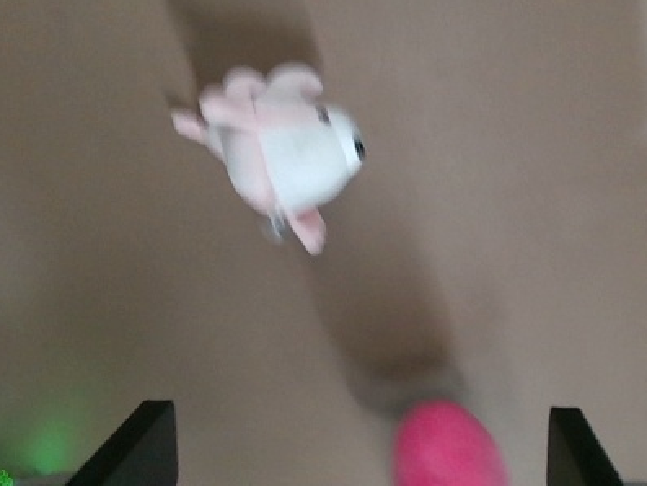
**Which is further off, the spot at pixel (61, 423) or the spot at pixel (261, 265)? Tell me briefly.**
The spot at pixel (61, 423) is farther.

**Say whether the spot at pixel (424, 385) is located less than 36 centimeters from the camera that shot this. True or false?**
False.

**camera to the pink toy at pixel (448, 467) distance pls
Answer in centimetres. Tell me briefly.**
It's 69.0 centimeters away.

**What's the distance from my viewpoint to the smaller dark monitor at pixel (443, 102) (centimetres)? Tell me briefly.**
I can't see the smaller dark monitor here.

